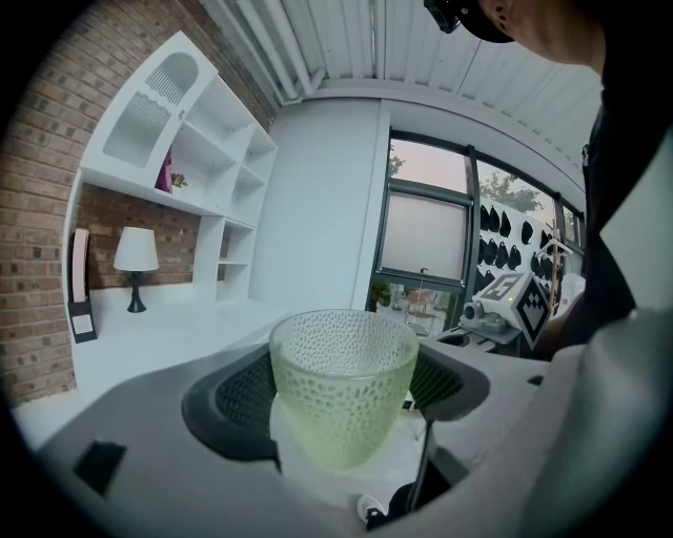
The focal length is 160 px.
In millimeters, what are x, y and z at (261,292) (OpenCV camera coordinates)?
(-602, 201, 1159)

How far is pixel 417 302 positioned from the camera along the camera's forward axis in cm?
132.7

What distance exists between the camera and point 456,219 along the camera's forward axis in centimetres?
125.1

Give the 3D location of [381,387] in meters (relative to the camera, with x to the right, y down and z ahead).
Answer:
(0.016, 0.046, 0.051)

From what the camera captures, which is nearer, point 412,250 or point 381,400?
point 381,400

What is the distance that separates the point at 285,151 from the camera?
1.147 metres

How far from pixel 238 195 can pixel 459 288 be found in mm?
1958

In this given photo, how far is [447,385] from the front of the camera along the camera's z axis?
0.049m

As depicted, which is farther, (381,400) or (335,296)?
(335,296)

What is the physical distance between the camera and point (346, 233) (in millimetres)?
1087

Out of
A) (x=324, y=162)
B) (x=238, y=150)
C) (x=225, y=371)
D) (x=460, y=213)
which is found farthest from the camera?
(x=460, y=213)

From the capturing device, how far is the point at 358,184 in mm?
1079

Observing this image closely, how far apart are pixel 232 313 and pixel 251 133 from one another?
1.054m

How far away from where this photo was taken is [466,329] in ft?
0.553

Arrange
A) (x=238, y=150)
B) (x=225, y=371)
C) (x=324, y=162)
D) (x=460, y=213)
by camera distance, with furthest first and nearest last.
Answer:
(x=460, y=213) > (x=324, y=162) > (x=238, y=150) > (x=225, y=371)

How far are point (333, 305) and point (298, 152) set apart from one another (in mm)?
1261

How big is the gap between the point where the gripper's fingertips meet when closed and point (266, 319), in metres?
0.790

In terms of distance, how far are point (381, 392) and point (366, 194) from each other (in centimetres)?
118.3

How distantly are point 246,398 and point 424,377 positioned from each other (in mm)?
85

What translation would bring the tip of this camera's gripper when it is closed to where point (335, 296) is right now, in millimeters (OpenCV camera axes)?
(-25, 155, 984)

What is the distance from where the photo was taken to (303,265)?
1120mm

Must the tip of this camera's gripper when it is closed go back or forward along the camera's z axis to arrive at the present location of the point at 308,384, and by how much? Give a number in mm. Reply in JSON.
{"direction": "back", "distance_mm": 58}

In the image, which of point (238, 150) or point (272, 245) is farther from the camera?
point (272, 245)

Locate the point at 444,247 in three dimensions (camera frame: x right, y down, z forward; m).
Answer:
(0.952, -0.177, 1.269)

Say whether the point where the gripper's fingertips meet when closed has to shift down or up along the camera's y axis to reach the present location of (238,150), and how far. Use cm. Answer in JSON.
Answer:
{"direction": "up", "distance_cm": 73.7}

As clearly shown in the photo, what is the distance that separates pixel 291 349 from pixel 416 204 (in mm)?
1551

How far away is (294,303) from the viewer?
44.37 inches
